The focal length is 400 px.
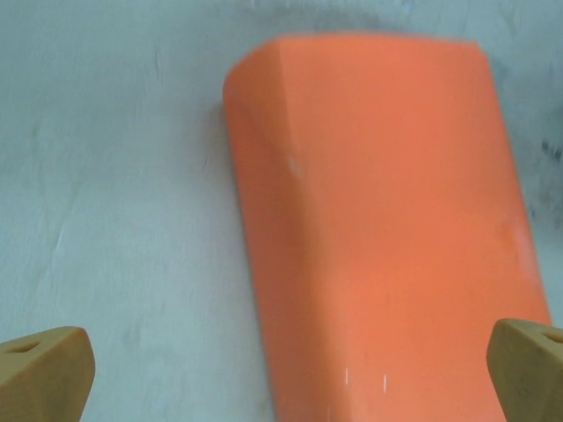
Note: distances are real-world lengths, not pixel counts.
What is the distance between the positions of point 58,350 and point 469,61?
0.235m

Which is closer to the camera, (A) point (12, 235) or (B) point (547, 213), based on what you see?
(A) point (12, 235)

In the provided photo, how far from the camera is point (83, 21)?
0.701 feet

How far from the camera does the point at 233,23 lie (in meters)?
0.252

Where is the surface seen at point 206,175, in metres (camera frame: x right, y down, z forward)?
(-0.043, -0.020, 0.229)

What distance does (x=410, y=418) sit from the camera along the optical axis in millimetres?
173

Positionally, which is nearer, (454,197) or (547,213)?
(454,197)

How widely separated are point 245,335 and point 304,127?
121 millimetres

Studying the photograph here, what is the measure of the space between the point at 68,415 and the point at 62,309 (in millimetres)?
117

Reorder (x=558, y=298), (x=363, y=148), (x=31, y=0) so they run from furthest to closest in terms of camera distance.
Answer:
(x=558, y=298) > (x=31, y=0) > (x=363, y=148)

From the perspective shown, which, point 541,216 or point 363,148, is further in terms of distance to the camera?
point 541,216

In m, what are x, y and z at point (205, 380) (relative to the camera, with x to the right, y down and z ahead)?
(-0.040, 0.089, 0.212)

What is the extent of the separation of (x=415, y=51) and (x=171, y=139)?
0.141m

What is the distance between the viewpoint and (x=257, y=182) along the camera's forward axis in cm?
20.2

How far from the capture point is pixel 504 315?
206 mm

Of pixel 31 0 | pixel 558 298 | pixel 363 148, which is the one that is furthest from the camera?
pixel 558 298

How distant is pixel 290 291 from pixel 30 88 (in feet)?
0.542

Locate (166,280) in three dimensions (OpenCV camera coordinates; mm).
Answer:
(-61, 37, 211)

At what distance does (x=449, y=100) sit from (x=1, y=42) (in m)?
0.233

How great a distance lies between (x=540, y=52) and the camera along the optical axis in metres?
0.395

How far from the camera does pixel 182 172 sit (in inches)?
8.79

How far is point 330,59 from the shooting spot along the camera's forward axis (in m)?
0.183

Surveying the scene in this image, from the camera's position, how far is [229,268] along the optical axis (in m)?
0.227
